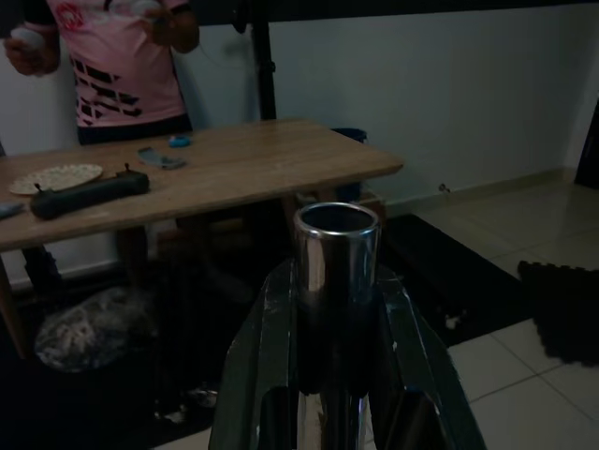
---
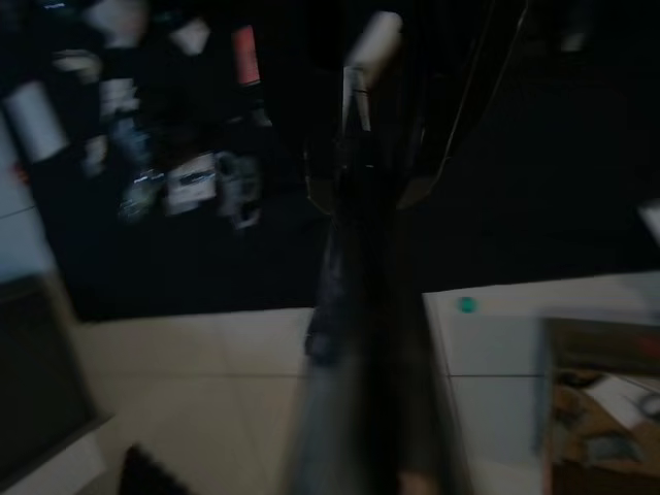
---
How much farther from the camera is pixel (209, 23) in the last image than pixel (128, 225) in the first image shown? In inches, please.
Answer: 4.6in
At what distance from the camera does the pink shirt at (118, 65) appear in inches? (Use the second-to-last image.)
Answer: approx. 36.2in
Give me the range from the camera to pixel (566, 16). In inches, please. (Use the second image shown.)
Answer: approx. 20.1in
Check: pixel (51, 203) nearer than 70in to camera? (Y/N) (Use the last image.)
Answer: Y
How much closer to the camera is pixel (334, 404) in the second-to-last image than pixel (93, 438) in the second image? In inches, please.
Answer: 37.2in
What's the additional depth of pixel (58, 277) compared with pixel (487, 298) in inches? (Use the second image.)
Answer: approx. 14.8in
